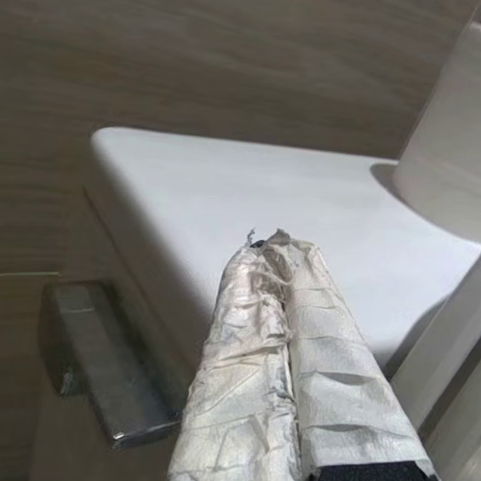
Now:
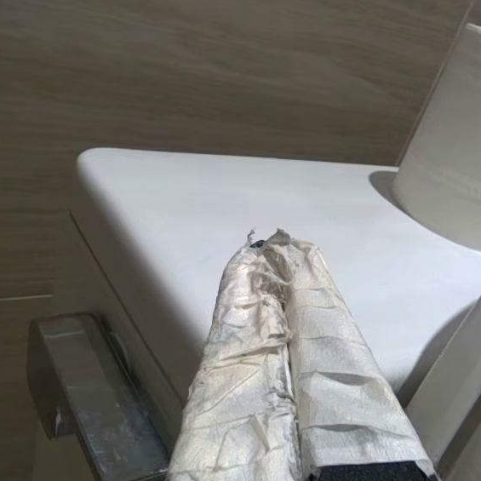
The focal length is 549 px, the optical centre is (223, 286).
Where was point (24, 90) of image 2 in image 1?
[40, 70]
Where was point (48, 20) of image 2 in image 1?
[67, 2]
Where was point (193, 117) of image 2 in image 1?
[202, 105]
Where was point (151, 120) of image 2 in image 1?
[161, 105]
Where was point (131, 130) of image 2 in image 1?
[141, 114]
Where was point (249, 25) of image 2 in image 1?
[260, 16]
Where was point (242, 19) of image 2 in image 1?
[253, 10]
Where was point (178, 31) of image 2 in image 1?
[191, 20]
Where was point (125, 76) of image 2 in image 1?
[138, 61]
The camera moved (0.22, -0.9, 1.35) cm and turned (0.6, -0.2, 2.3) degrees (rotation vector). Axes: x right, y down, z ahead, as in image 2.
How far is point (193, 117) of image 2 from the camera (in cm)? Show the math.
Same point in image 1: (202, 105)
Lens distortion: small
Corrected for the turn = (202, 105) rotated by (-0.6, 0.2, -2.3) degrees = (197, 112)
Parallax in y = 112 - 117 = -5 px, too small to triangulate
Estimated depth ≈ 42.8 cm
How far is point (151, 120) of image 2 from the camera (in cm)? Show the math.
Same point in image 1: (161, 105)
Lens distortion: small
Corrected for the turn = (161, 105) rotated by (-0.6, 0.2, -2.3) degrees = (156, 114)
Parallax in y = 114 - 120 = -6 px, too small to triangulate
Estimated depth ≈ 40.9 cm
